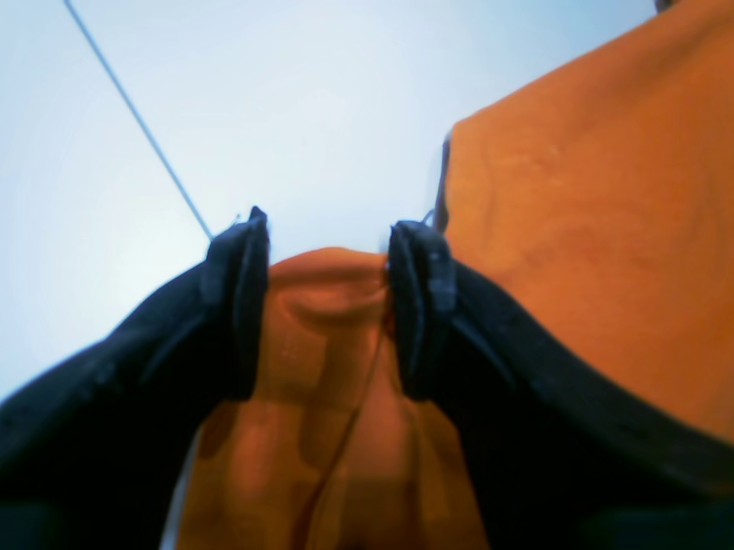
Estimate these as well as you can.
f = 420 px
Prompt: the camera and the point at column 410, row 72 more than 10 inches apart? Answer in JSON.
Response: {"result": false}

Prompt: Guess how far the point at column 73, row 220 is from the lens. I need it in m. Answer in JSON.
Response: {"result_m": 0.120}

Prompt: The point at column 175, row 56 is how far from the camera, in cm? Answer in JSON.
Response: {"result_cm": 13.0}

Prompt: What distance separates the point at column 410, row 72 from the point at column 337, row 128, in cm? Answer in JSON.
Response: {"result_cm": 3.4}

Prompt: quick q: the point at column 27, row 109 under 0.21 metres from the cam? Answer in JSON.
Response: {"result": true}

